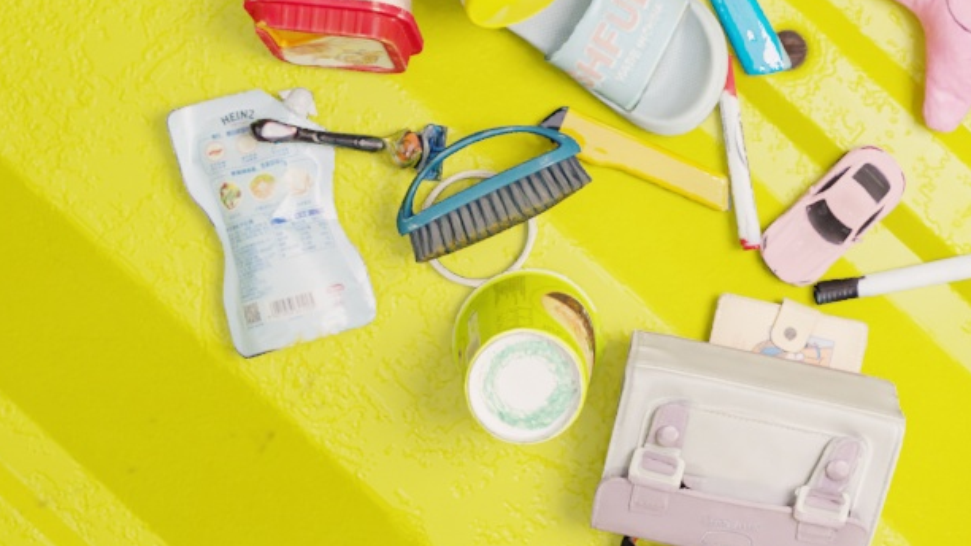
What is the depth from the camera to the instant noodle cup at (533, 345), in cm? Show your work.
Opposite edges: (524, 268), (524, 444)
Physical size parallel to the image plane ≈ 12.2 cm
Apparent size = 444 − 268 = 176 px
Focal length ≈ 1460 px
Depth = focal length × physical size / apparent size = 1460 × 12.2 / 176 = 101.2 cm
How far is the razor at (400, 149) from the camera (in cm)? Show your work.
Opposite edges: (253, 136), (447, 144)
Physical size parallel to the image plane ≈ 14.0 cm
Apparent size = √((447 − 253)² + (144 − 136)²) = 194 px
Depth = focal length × physical size / apparent size = 1460 × 14.0 / 194 = 105.4 cm
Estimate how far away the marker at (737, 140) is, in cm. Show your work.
Opposite edges: (728, 54), (760, 246)
Physical size parallel to the image plane ≈ 14.3 cm
Apparent size = √((760 − 728)² + (246 − 54)²) = 195 px
Depth = focal length × physical size / apparent size = 1460 × 14.3 / 195 = 107.1 cm
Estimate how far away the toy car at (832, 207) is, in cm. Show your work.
Opposite edges: (772, 273), (892, 157)
Physical size parallel to the image plane ≈ 12.3 cm
Apparent size = √((892 − 772)² + (273 − 157)²) = 167 px
Depth = focal length × physical size / apparent size = 1460 × 12.3 / 167 = 107.5 cm
